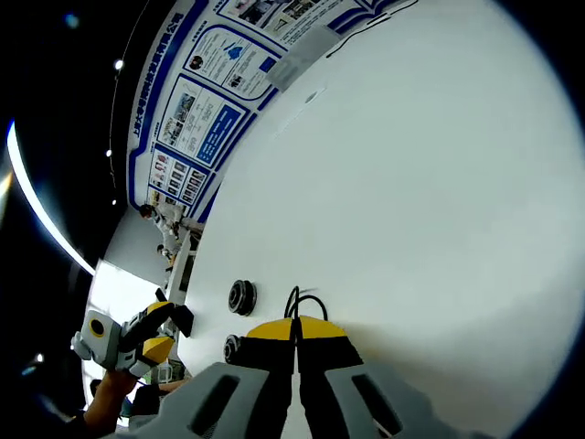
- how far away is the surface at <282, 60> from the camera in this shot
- About 708mm from the camera.
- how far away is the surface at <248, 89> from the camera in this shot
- About 1700mm from the camera.
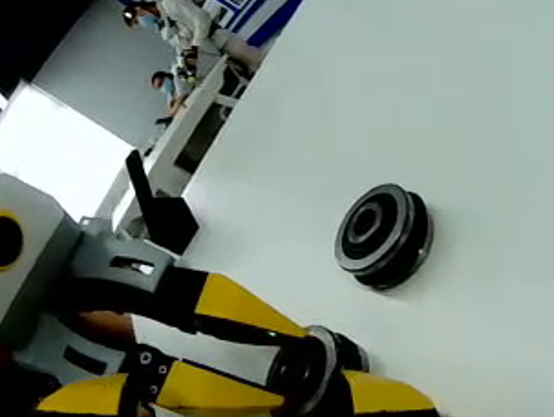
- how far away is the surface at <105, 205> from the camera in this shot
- About 3816mm from the camera.
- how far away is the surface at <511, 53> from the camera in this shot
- About 154mm from the camera.
